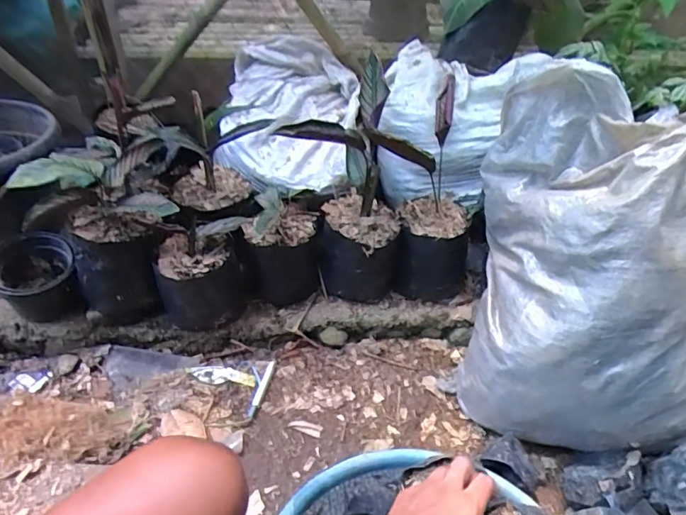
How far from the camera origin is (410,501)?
464 mm

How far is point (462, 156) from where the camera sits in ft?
3.249

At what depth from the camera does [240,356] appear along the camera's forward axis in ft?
3.131

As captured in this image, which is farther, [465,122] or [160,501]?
[465,122]

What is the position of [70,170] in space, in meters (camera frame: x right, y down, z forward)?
(-0.448, -0.143, 0.785)

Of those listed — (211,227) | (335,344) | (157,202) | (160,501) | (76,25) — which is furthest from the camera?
(76,25)

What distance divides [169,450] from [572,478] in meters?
0.628

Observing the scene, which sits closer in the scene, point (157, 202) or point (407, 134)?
point (157, 202)

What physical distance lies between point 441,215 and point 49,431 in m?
0.801

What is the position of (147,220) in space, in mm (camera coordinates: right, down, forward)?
(-350, -65, 852)

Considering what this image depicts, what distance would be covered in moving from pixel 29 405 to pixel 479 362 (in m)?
0.779

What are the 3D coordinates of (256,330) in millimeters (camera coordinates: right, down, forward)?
(-172, 145, 946)

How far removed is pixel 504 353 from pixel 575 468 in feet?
0.696

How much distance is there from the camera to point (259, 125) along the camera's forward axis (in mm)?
855

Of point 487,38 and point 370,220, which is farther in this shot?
point 487,38

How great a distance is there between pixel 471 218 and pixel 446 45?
42.2 cm

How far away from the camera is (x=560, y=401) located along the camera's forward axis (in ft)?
2.347

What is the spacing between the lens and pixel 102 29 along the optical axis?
1191 mm

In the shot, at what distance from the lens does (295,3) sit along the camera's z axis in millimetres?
1560

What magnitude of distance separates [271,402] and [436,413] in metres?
0.310

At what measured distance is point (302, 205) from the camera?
100.2cm

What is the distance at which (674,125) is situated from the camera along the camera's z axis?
26.55 inches

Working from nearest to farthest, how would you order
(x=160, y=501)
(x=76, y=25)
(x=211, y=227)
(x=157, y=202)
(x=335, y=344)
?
(x=160, y=501), (x=157, y=202), (x=211, y=227), (x=335, y=344), (x=76, y=25)
